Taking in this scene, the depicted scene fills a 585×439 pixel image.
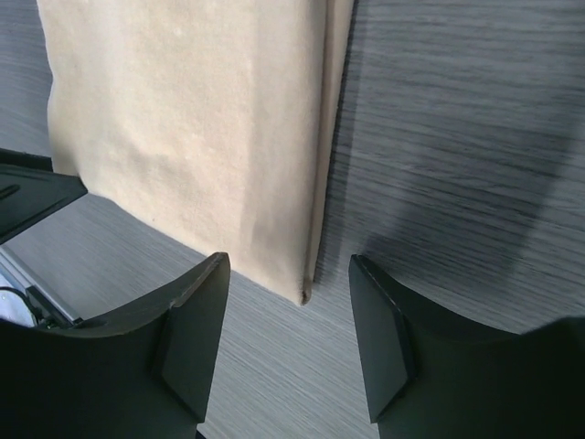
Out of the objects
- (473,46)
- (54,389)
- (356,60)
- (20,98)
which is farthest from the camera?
(20,98)

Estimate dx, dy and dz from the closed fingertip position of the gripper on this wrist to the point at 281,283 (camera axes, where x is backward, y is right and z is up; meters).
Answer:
(-0.012, -0.003, -0.011)

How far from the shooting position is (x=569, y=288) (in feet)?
0.351

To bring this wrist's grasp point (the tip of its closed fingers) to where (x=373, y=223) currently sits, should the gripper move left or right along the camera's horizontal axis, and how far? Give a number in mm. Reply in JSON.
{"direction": "right", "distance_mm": 34}

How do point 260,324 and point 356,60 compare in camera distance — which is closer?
point 356,60

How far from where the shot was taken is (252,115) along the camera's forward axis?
0.148 m

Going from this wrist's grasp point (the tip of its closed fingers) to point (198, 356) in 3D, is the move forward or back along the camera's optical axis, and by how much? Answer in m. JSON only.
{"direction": "back", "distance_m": 0.046}

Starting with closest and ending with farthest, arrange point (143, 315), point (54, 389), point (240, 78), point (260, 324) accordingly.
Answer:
1. point (54, 389)
2. point (143, 315)
3. point (240, 78)
4. point (260, 324)

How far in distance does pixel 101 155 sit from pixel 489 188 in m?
0.209

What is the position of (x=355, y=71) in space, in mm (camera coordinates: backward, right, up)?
(-126, 22, 52)

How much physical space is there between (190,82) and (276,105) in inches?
2.08

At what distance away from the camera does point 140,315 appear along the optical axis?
80 millimetres

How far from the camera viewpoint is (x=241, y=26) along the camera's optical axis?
0.139 m

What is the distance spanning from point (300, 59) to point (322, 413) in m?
0.182

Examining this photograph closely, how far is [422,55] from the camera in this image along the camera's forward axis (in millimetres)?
111

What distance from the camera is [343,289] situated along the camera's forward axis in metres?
0.161

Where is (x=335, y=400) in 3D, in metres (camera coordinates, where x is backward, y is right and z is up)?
(-0.189, 0.022, -0.096)

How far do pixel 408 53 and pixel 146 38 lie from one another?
0.131 m

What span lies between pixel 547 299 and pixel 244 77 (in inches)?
5.31

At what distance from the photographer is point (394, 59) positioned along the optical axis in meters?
0.117

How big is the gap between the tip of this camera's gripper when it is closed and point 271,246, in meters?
0.012

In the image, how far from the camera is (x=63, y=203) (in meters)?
0.232

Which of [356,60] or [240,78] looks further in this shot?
[240,78]

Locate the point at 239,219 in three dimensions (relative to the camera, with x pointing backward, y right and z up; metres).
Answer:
(-0.167, -0.026, 0.000)

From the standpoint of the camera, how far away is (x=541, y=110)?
0.097 meters

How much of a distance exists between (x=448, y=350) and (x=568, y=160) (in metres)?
0.076

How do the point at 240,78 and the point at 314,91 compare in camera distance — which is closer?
the point at 314,91
